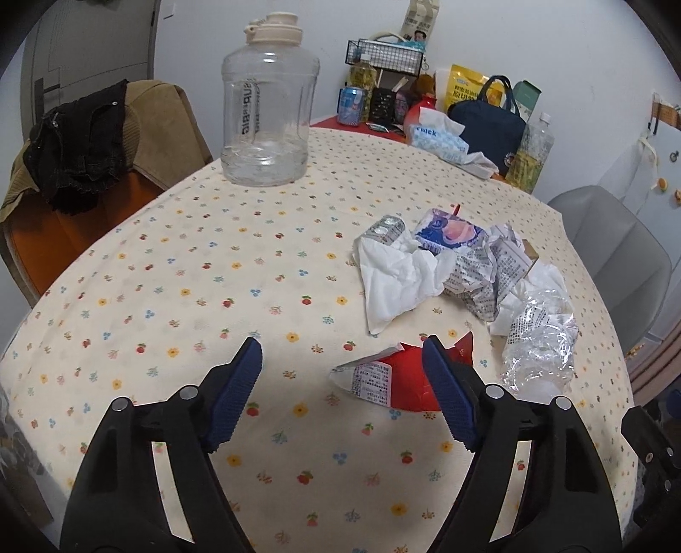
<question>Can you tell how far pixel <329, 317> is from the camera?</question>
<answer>I'd say 7.0 in.</answer>
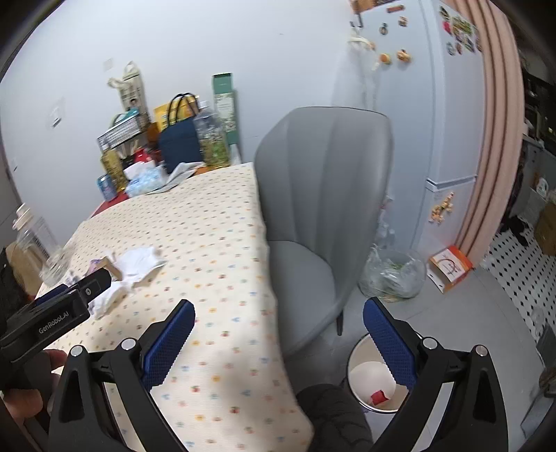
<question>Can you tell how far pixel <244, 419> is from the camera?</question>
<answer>I'd say 5.4 in.</answer>
